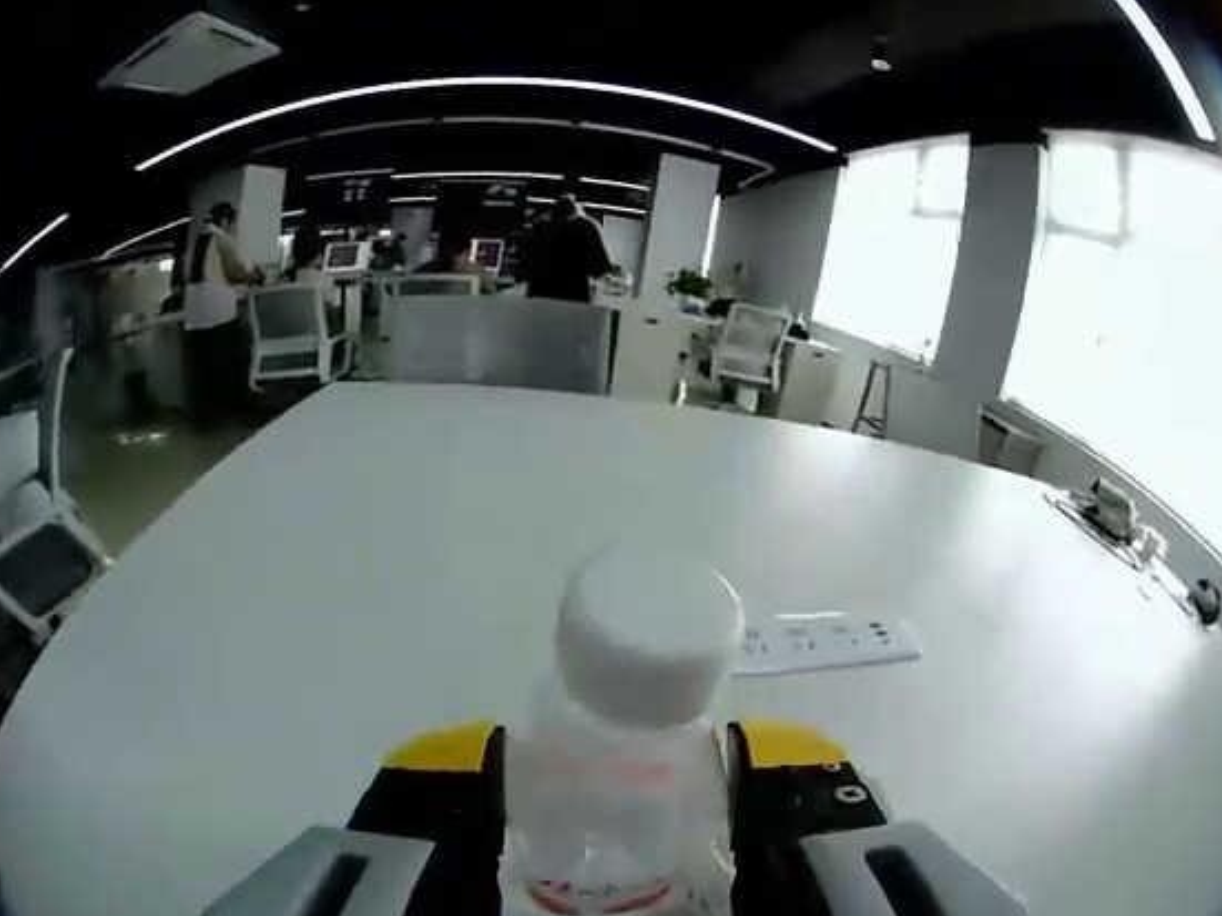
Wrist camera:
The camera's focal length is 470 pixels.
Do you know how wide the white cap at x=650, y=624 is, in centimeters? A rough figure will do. To grasp the white cap at x=650, y=624, the gripper must open about 3 centimeters.
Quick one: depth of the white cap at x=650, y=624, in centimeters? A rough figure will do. Relative to the camera, the white cap at x=650, y=624 sits at a depth of 7 centimeters.
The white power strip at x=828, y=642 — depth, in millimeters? The white power strip at x=828, y=642 sits 331 millimeters from the camera.
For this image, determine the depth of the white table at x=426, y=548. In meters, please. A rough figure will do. The distance from the camera to the white table at x=426, y=548 is 0.36 meters.
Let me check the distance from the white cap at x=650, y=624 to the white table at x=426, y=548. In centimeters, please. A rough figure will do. The vector from the white cap at x=650, y=624 to the white table at x=426, y=548 has a length of 33 centimeters.
